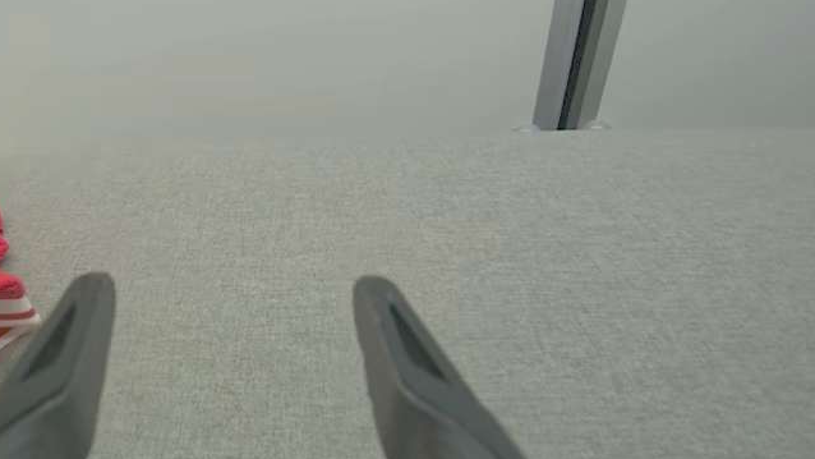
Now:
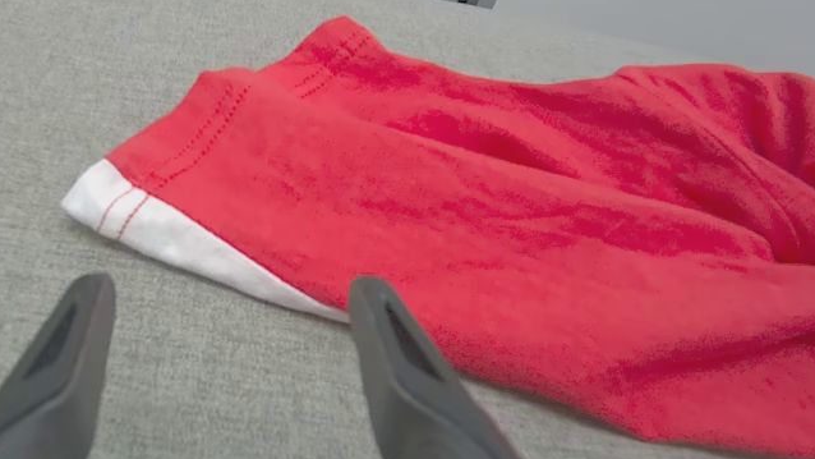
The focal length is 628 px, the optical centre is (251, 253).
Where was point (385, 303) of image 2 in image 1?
on the gripper
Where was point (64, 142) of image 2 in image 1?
[242, 379]
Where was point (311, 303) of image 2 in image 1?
out of view
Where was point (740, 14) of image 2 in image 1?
out of view
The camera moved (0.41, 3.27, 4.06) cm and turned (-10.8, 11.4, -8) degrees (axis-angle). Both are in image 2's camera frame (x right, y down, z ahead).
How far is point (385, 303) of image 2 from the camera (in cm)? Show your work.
In image 1: it moves with the camera, so can't triangulate
Depth by eye ≈ 9.6 cm
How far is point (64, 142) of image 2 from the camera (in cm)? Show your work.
In image 1: (242, 379)
Lens distortion: small
With the camera's turn undone = (242, 379) rotated by (10.8, -11.4, 8) degrees = (107, 249)
Parallax in y = 249 − 142 = 107 px
Pixels from centre = 249 − 253 = -4 px
Depth = (focal length × move down − pixels from centre × move ahead) ÷ parallax = (628 × 3.27 − (-4) × 4.06) ÷ 107 = (2053.56 − (-16.24)) ÷ 107 = 2069.8 ÷ 107 = 19.3 cm
